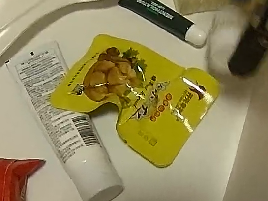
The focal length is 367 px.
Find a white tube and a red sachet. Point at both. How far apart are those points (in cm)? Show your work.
White tube: pixel (66, 124), depth ≈ 25.3 cm
Red sachet: pixel (0, 193), depth ≈ 23.1 cm
Offset in the image plane ≈ 6.2 cm
Depth offset = 25.3 - 23.1 = 2.2 cm
Distance = sqrt(offset in the image plane^2 + depth offset^2) = sqrt(6.2^2 + 2.2^2) = 6.6 cm
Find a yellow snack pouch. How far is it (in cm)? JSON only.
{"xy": [135, 89], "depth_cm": 26.9}
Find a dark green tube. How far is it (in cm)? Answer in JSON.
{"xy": [161, 15], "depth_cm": 30.0}
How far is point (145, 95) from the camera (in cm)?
27.0
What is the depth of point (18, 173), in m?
0.250
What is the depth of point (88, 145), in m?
0.244
